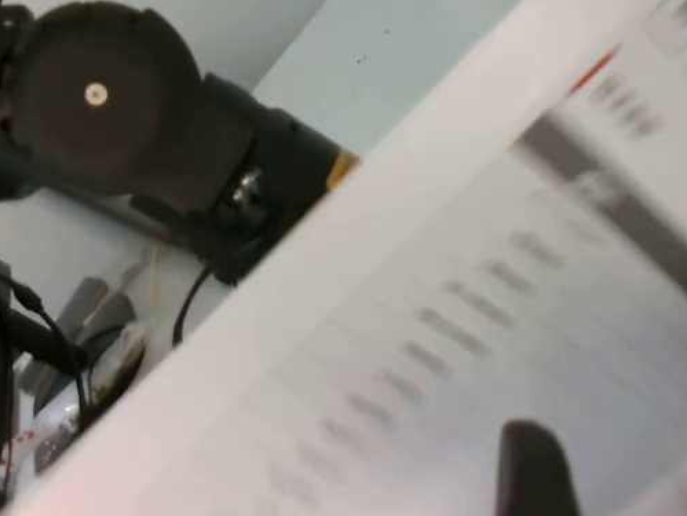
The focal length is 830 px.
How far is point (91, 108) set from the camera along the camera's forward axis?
0.289m

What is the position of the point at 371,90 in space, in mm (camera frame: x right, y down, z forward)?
(28, -169, 836)

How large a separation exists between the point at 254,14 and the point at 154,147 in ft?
2.795

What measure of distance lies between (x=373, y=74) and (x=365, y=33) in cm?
11.7

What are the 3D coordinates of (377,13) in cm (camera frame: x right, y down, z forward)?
(4.0, -28.2, 96.3)

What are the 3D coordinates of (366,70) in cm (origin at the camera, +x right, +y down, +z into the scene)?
(2.5, -19.8, 88.1)

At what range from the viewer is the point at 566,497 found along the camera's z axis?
91 millimetres

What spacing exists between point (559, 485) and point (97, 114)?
0.234 meters

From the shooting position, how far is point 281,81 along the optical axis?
110.1cm

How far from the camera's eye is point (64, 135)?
0.287 m

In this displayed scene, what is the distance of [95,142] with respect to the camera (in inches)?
11.41

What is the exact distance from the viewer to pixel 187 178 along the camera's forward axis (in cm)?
30.3

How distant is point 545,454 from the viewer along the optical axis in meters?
0.104

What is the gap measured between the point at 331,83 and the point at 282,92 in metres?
0.137

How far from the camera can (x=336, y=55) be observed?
98.8 cm

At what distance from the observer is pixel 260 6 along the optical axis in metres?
1.098
